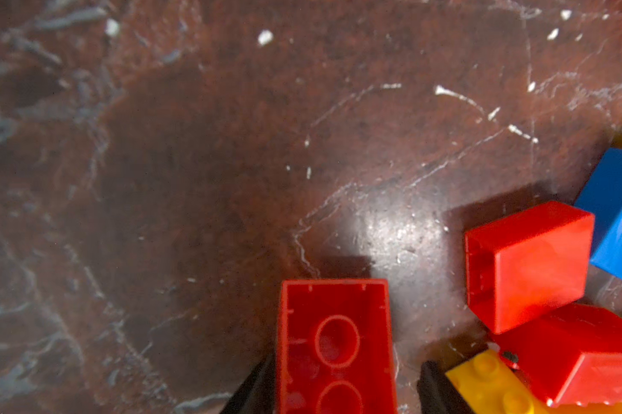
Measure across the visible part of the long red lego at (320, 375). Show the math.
Real size ≈ 3.3 cm
Edges: (277, 376), (393, 374)
Apparent size = √((393 − 277)² + (376 − 374)²) = 116 px
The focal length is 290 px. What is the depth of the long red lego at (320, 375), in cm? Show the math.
Depth = focal length × real size ÷ apparent size = 290 × 3.3 ÷ 116 = 8.2 cm
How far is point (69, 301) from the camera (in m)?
0.07
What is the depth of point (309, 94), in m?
0.07
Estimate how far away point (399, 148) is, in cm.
8.5
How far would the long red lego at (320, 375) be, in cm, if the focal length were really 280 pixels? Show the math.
Depth = focal length × real size ÷ apparent size = 280 × 3.3 ÷ 116 = 8.0 cm
